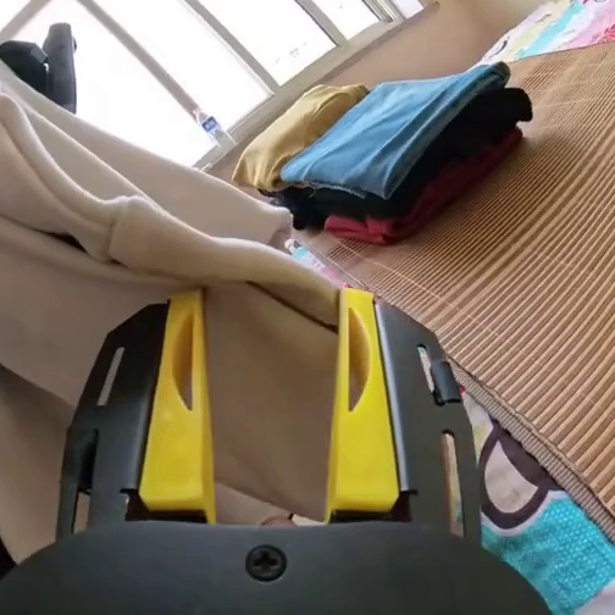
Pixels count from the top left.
Which one is deeper in the image, the point at (345, 463) or the point at (289, 87)? Answer: The point at (289, 87) is more distant.
From the camera, how far is the point at (342, 48)? Answer: Approximately 1.55 m.
Of the two, the point at (445, 51) and the point at (90, 417), which is closest to the camera? Answer: The point at (90, 417) is in front.
Between the point at (169, 110) and the point at (183, 439), which is at greater depth? Answer: The point at (169, 110) sits farther back.
